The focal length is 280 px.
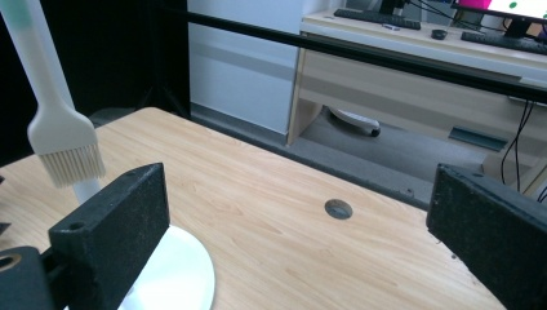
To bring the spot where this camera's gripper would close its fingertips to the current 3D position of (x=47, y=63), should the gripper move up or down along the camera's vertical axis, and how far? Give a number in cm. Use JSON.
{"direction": "up", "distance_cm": 6.1}

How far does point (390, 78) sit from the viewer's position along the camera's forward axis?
135.0cm

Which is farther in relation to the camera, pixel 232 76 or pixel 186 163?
pixel 232 76

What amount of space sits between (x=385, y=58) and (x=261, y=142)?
99.4 centimetres

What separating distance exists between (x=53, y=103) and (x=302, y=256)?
0.345 meters

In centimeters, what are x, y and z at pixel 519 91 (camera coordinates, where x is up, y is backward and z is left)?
(20.1, -87.8, -77.6)

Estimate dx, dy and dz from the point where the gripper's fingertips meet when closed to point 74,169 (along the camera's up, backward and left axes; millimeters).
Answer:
(-5, -98, 159)

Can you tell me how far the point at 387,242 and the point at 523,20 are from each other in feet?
4.875

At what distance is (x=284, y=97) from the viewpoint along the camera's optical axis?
1.653 meters

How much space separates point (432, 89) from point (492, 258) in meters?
1.429

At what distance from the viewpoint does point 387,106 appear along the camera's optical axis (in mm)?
1413

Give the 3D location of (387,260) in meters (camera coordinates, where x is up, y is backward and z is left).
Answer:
(-0.157, -0.415, -0.171)

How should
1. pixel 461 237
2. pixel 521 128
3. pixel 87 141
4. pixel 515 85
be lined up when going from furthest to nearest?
pixel 521 128 → pixel 515 85 → pixel 87 141 → pixel 461 237

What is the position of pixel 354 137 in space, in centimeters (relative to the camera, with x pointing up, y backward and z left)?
(12.2, -200.5, -58.0)

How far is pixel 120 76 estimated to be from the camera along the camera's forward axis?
164.8cm

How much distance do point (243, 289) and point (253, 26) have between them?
1.100 m

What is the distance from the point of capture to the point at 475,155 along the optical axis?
1968mm

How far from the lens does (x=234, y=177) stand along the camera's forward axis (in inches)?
21.25

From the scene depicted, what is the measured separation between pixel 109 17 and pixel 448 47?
5.425 feet

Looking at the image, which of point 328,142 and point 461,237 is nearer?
point 461,237

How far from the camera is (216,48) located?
5.637 feet

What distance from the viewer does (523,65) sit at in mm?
1110

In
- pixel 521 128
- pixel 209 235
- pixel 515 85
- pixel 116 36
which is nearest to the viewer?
pixel 209 235

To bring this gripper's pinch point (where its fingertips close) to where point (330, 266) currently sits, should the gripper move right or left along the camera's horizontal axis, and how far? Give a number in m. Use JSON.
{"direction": "right", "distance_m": 0.073}

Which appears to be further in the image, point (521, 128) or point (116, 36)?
point (116, 36)

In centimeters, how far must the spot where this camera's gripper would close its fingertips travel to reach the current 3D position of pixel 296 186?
42.8

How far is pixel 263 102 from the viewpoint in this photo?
1742 mm
